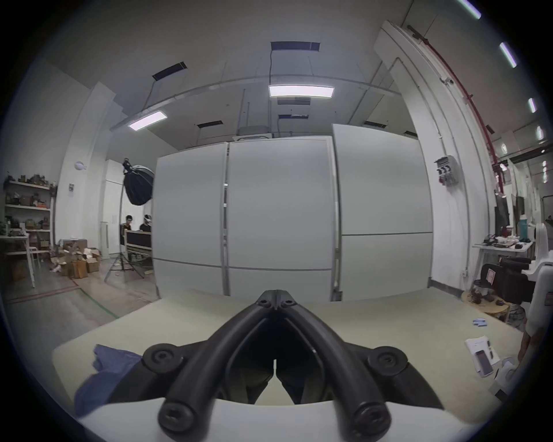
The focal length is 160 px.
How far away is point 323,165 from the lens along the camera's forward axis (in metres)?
1.412

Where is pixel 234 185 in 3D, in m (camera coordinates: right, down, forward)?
(-0.394, -0.344, 1.482)

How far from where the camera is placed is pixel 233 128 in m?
6.790

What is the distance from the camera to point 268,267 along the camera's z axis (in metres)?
1.419

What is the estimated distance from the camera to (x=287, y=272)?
55.16 inches

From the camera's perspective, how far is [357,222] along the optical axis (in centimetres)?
135.0

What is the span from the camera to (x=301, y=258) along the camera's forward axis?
139.4 cm

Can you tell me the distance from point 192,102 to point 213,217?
5.985 meters

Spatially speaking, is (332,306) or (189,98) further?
(189,98)

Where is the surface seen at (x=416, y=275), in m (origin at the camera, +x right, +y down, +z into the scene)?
(1.493, 0.578, 1.260)

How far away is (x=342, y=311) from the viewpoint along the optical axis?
828mm

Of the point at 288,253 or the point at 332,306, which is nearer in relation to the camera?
the point at 332,306

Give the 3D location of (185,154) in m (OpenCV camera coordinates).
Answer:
(-1.006, -0.752, 1.541)

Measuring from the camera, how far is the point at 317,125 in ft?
21.752

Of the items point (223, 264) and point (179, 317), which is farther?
point (223, 264)

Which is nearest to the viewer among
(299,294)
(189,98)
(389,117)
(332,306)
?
(332,306)

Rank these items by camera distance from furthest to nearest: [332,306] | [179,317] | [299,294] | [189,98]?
1. [189,98]
2. [299,294]
3. [332,306]
4. [179,317]

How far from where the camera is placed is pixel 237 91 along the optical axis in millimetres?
4385

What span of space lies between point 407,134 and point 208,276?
986.3 cm

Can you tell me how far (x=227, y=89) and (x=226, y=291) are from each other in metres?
5.983

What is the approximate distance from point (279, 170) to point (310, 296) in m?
1.189

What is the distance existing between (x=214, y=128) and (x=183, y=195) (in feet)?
22.517

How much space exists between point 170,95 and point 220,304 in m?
6.354
